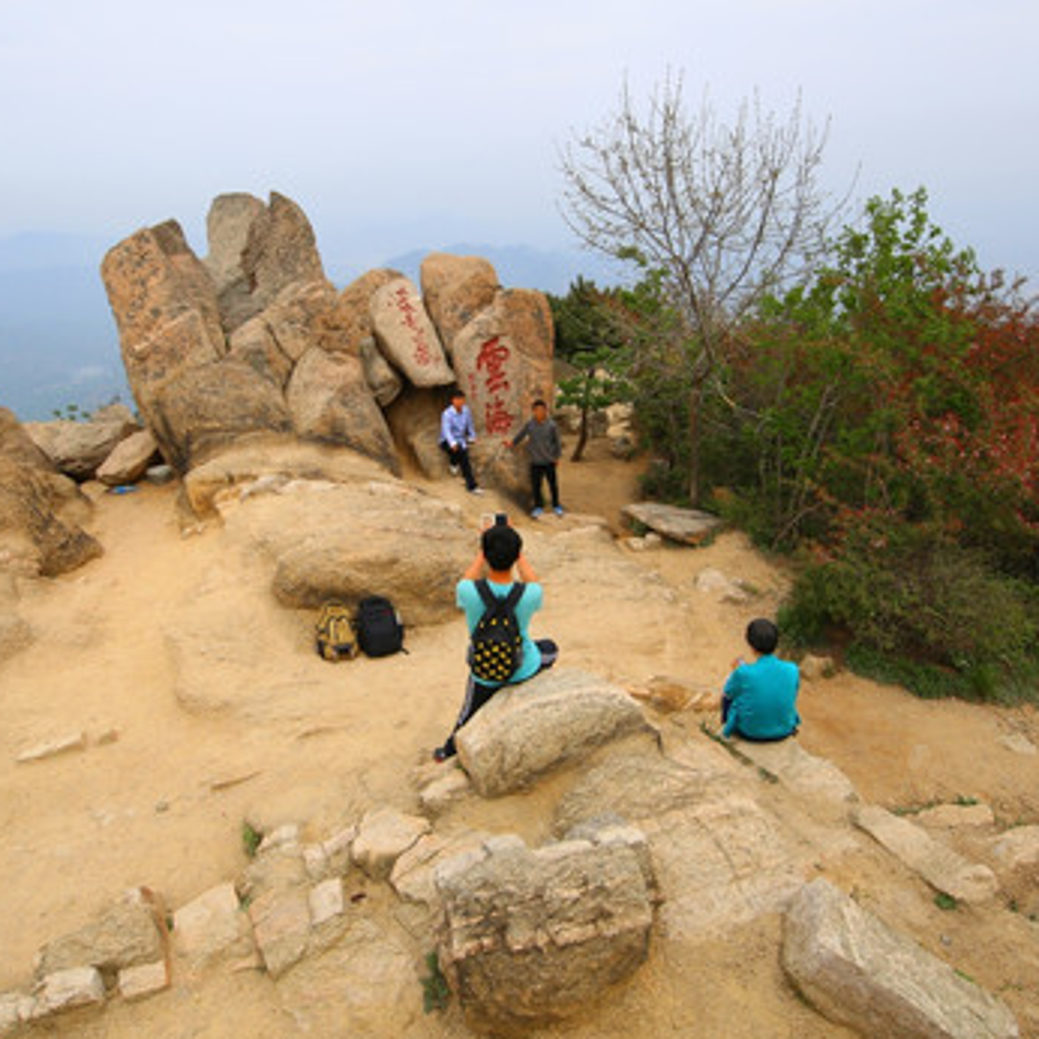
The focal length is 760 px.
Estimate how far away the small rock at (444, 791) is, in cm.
489.5
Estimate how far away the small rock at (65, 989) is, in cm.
399.0
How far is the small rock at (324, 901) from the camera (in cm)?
431.4
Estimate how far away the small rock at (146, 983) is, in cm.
407.8
